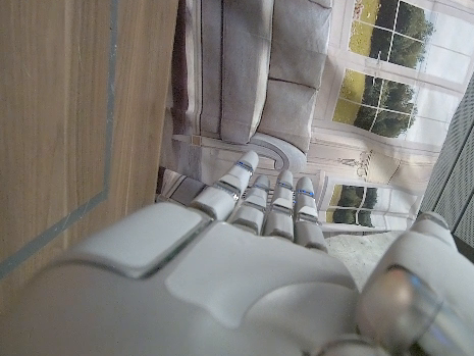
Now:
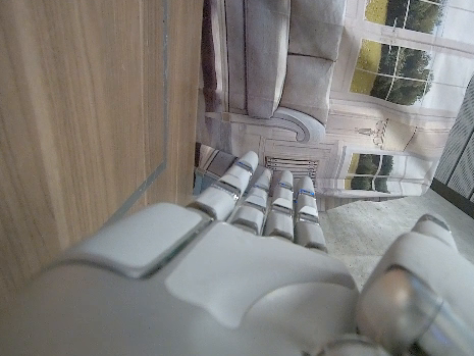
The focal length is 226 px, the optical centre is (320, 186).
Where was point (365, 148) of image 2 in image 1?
[348, 179]
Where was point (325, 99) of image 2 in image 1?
[307, 127]
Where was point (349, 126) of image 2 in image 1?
[331, 156]
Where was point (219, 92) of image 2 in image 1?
[190, 113]
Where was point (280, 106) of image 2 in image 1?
[258, 132]
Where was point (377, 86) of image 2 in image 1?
[361, 116]
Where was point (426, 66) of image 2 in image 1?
[410, 100]
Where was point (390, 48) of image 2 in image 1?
[374, 80]
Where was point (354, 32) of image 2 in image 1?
[337, 61]
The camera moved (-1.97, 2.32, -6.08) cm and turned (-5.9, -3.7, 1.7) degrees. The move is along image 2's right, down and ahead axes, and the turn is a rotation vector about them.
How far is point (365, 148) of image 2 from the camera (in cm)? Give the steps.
In image 1: (348, 179)
Lens distortion: small
With the camera's turn undone = (348, 179) rotated by (5.9, 3.7, -1.7) degrees = (363, 154)
Parallax in y = 154 - 148 = 6 px, too small to triangulate
Depth by eye ≈ 85.8 cm
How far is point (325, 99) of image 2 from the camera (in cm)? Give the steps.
In image 1: (307, 127)
Lens distortion: small, but non-square pixels can throw off triangulation
Depth by eye ≈ 76.5 cm
